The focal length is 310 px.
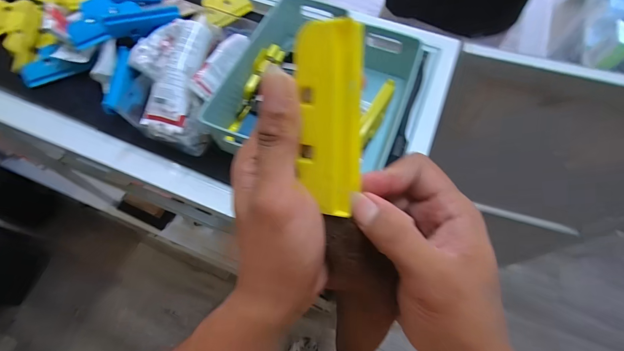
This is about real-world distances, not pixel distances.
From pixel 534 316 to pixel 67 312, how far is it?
205.3 cm

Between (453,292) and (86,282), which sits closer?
(453,292)

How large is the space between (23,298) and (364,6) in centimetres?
220.6

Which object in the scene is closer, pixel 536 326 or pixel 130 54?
pixel 130 54

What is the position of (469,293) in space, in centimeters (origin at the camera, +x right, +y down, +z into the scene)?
(8.0, 6.0, 15.5)

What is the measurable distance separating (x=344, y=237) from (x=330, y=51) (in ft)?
0.33

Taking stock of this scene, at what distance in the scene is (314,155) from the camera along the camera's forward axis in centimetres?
16.8

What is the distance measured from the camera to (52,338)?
1331 millimetres

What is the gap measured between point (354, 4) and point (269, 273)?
2021 millimetres

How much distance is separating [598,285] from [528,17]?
1349 millimetres

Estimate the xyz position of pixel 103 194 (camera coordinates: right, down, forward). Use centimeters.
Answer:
(-73.2, 6.9, 109.9)

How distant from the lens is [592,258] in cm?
131.3

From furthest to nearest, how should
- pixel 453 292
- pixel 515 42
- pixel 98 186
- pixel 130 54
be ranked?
pixel 515 42
pixel 98 186
pixel 130 54
pixel 453 292

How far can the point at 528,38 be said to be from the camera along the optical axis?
5.369 feet

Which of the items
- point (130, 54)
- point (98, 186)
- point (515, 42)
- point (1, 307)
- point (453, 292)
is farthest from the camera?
point (515, 42)

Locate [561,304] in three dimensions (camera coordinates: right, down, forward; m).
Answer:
(1.083, 0.559, 1.318)

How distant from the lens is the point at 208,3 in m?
0.48

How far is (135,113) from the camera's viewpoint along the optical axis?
39.1 cm

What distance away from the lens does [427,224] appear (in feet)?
0.61

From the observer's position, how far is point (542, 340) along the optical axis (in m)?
1.29

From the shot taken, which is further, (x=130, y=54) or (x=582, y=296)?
(x=582, y=296)

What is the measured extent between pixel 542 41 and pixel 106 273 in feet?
7.93

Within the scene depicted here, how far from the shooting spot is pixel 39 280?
4.298 feet
